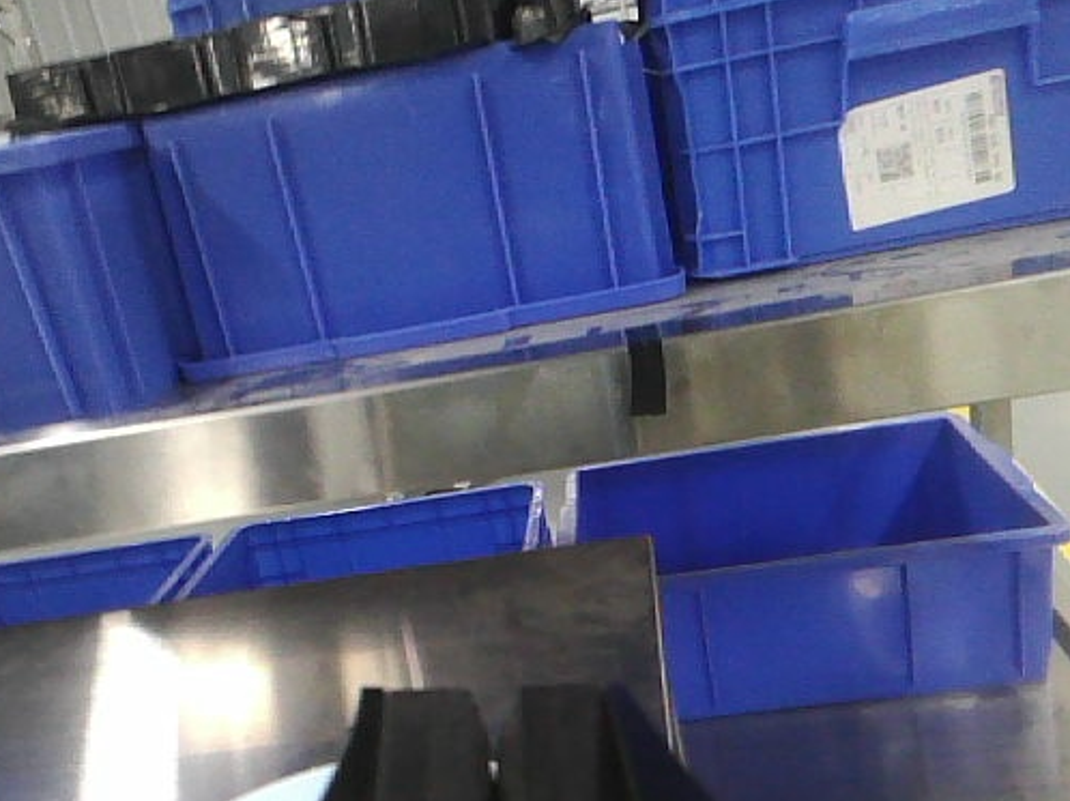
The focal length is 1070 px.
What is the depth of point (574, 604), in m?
0.512
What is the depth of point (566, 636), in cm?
48.7
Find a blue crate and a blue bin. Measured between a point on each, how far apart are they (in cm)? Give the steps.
Blue crate: pixel (847, 563), depth ≈ 104.4 cm
Blue bin: pixel (460, 196), depth ≈ 63.9 cm
Difference in the image plane ≈ 44.4 cm
Depth difference = 104.4 - 63.9 = 40.5 cm
Total distance = √(difference in the image plane² + depth difference²) = √(44.4² + 40.5²) = 60.1 cm
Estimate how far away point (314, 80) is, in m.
0.638
